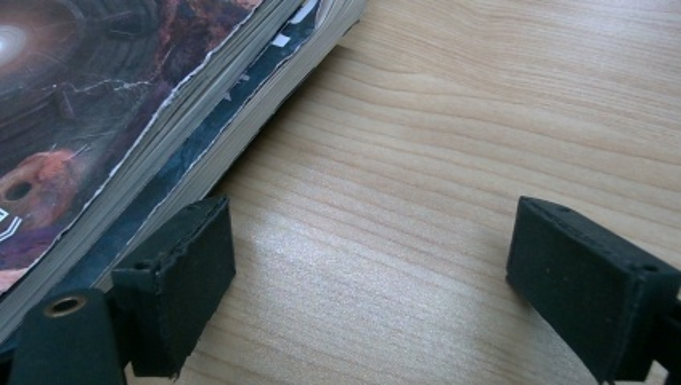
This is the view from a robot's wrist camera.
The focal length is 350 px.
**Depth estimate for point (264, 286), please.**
0.100 meters from the camera.

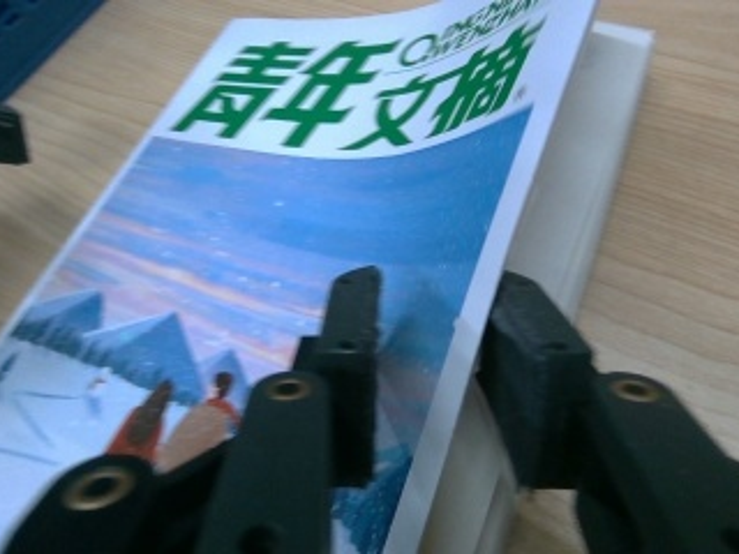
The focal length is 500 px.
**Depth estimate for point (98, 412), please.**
0.153 meters from the camera.

